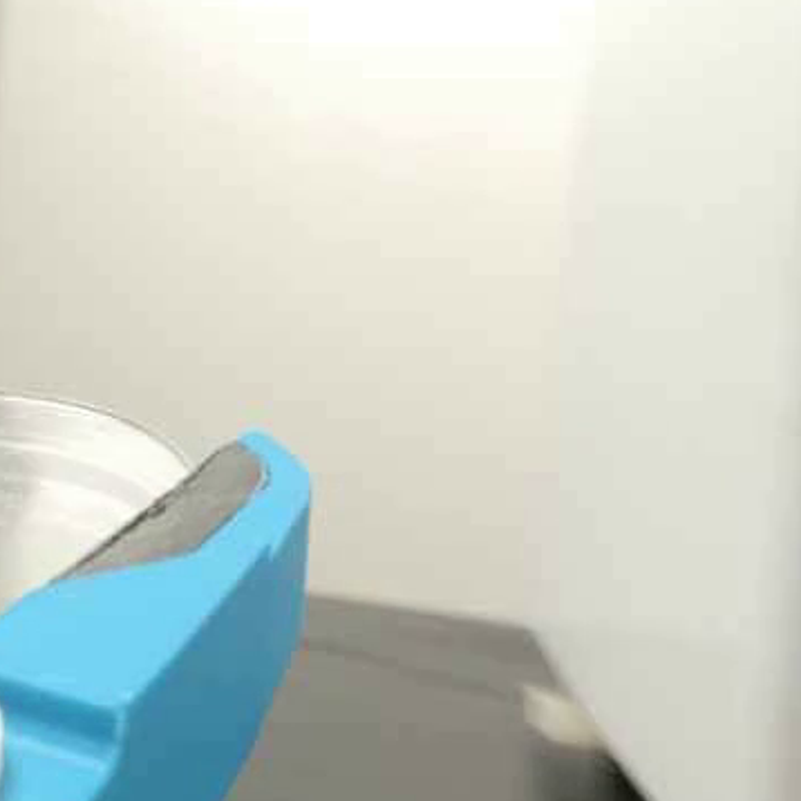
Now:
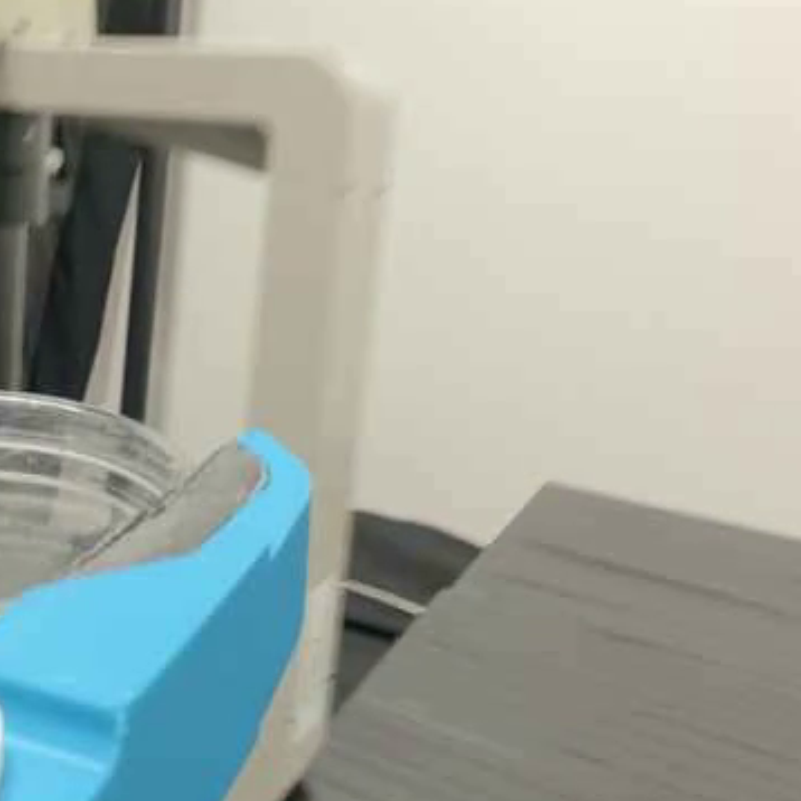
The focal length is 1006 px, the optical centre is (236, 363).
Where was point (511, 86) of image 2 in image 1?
[231, 266]
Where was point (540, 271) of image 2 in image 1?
[266, 416]
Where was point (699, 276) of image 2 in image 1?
[386, 413]
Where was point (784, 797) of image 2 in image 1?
[287, 758]
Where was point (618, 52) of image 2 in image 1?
[309, 238]
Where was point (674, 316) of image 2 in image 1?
[372, 447]
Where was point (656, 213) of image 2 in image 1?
[350, 364]
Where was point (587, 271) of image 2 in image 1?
[303, 414]
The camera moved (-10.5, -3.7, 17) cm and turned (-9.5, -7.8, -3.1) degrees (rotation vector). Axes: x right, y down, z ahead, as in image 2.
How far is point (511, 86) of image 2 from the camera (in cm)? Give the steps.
Match in image 1: (231, 266)
Lens distortion: small
Corrected for the turn = (231, 266) rotated by (9.5, 7.8, 3.1) degrees = (381, 95)
Disparity in x = 381 − 511 = -130 px
Pixels from centre = 381 − 236 = 145 px
Depth = (focal length × move right − pixels from centre × move ahead) / disparity = (1006 × (-10.5) − 145 × 17) / (-130) = (-10563 − 2465) / (-130) = -13028 / (-130) = 100.2 cm
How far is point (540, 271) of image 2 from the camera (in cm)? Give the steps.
Match in image 1: (266, 416)
Lens distortion: small
Corrected for the turn = (266, 416) rotated by (9.5, 7.8, 3.1) degrees = (407, 253)
Disparity in x = 407 − 540 = -133 px
Pixels from centre = 407 − 236 = 171 px
Depth = (focal length × move right − pixels from centre × move ahead) / disparity = (1006 × (-10.5) − 171 × 17) / (-133) = (-10563 − 2907) / (-133) = -13470 / (-133) = 101.3 cm
